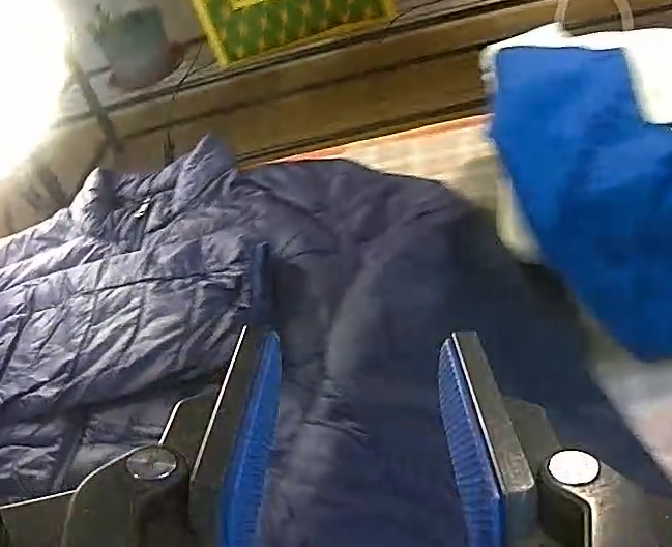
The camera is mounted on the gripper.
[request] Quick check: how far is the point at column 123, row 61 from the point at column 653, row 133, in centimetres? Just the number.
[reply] 111.2
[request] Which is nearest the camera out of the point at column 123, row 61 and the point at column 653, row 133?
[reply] point at column 653, row 133
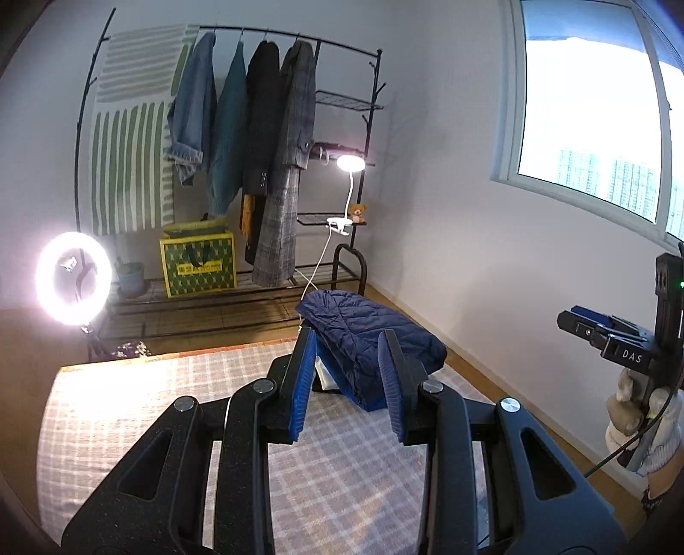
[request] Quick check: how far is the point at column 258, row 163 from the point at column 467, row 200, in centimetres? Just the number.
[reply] 101.9
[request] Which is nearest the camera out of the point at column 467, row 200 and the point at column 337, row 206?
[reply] point at column 467, row 200
